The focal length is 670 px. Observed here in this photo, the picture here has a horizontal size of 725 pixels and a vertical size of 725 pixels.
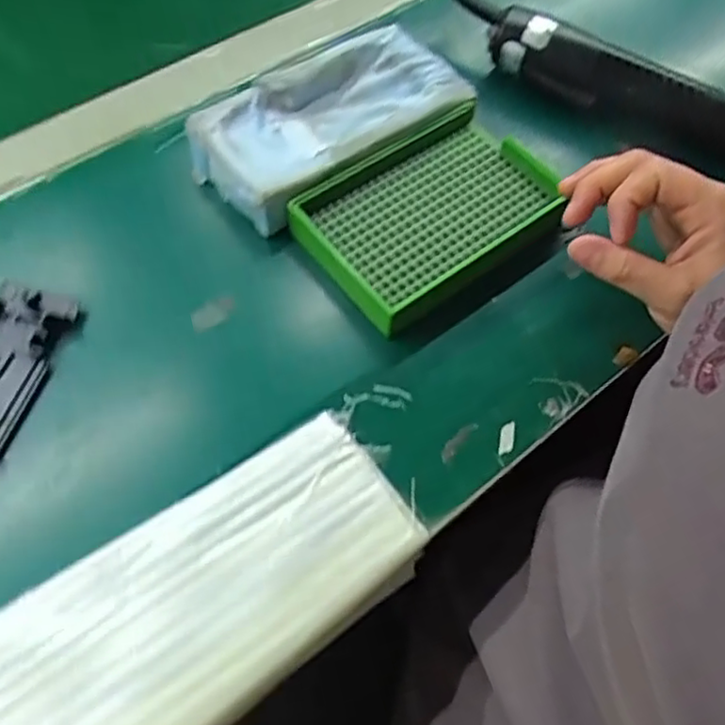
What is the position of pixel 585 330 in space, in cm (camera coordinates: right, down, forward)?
(12.1, -1.8, 36.5)

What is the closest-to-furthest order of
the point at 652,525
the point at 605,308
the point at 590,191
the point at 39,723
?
1. the point at 652,525
2. the point at 39,723
3. the point at 590,191
4. the point at 605,308

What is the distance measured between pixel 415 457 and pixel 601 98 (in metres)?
0.257

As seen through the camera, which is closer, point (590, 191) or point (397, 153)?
point (590, 191)

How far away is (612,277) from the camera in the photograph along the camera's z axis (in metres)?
0.321

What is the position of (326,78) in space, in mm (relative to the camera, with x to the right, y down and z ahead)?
(-22, -172, 408)

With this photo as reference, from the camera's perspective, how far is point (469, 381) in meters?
0.347

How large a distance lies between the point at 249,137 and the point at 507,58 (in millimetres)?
179

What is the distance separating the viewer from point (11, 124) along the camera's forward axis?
0.617 metres

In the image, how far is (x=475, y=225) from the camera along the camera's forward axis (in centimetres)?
37.7

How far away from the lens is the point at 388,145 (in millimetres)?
385

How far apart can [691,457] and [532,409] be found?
143mm

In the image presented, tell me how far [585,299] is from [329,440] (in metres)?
0.167

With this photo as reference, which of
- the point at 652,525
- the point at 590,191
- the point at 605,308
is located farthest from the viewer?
the point at 605,308

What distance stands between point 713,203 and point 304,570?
247 mm

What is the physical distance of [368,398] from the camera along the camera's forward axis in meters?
0.339

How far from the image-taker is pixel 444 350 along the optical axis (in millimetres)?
355

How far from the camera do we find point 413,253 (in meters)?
0.365

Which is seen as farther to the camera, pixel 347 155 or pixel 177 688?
pixel 347 155

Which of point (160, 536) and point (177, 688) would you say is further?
point (160, 536)

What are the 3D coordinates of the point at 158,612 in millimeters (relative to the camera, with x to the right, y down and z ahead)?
(-86, 106, 284)

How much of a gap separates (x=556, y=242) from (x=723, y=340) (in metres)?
0.170

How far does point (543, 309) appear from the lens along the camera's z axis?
37.3cm
